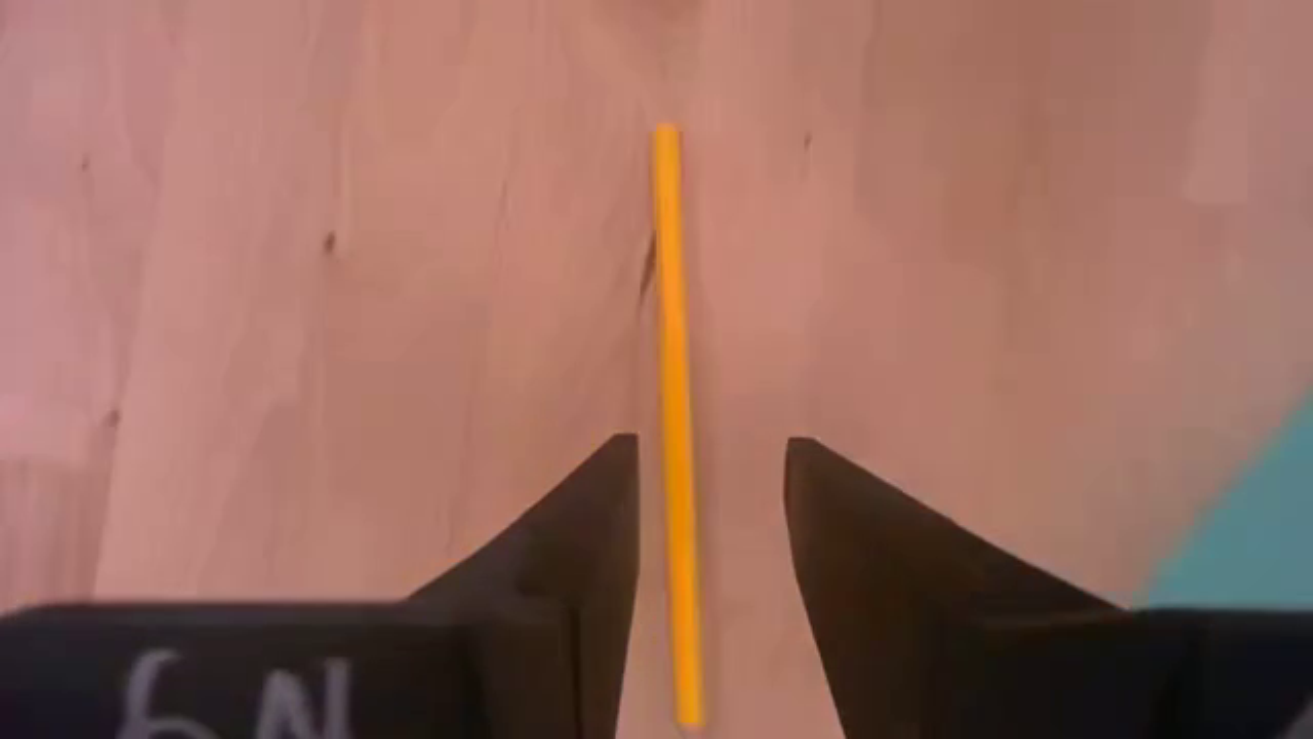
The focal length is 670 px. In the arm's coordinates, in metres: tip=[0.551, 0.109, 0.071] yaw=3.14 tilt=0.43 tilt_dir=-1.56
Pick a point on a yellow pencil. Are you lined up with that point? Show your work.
Yellow pencil: pixel (671, 411)
Going straight down, the gripper lands at: (697, 459)
Error right in the image ≈ -0.008 m
Error up in the image ≈ 0.013 m
Image right, in the arm's axes = (cos(yaw), sin(yaw)) = (cos(3.14), sin(3.14)) = (-1.000, 0.002)
Image up, in the arm's axes = (-sin(yaw), cos(yaw)) = (-0.002, -1.000)
Move = error right · image right + error up · image up = -0.008 · (-1.000, 0.002) + 0.013 · (-0.002, -1.000) = (0.008, -0.013) m
New position = tip + move = (0.551, 0.109) + (0.008, -0.013) = (0.559, 0.096) m
Distance to move = √(0.008² + (-0.013)²) = 0.015 m
Lined up (within 0.02 m)? 0.015 < 0.02, so yes
